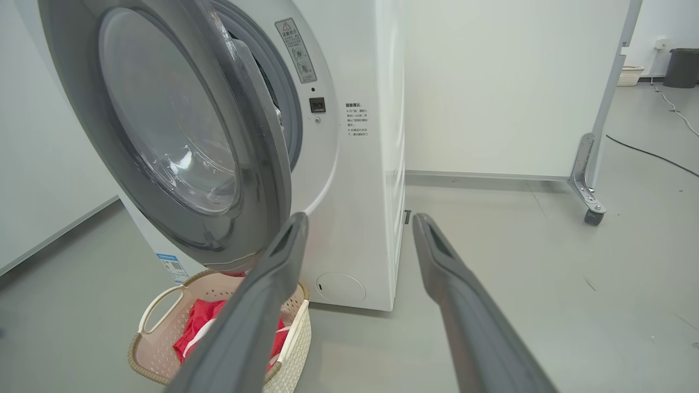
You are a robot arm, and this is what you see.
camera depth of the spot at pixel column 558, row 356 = 0.478 m
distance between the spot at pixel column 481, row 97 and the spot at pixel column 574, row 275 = 0.540 m
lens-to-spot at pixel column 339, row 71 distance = 0.323 m
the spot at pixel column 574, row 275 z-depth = 0.626 m
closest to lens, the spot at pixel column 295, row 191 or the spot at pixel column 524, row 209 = the spot at pixel column 295, row 191
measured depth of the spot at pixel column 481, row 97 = 0.788 m
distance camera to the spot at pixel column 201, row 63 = 0.224 m
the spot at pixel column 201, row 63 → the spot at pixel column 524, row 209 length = 0.949 m
